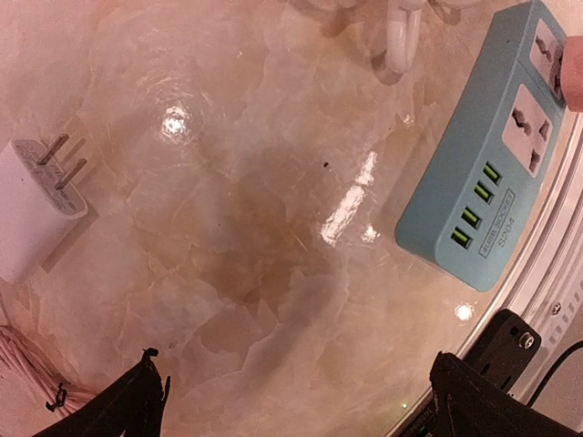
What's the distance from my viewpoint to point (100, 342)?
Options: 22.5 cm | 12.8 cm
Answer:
12.8 cm
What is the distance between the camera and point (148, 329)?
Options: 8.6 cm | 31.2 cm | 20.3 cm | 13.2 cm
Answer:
13.2 cm
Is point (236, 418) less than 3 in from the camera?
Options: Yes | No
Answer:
No
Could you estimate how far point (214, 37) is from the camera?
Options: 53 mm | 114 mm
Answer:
114 mm
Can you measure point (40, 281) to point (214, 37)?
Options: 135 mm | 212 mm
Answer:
135 mm
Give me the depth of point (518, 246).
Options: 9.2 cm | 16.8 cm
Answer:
16.8 cm
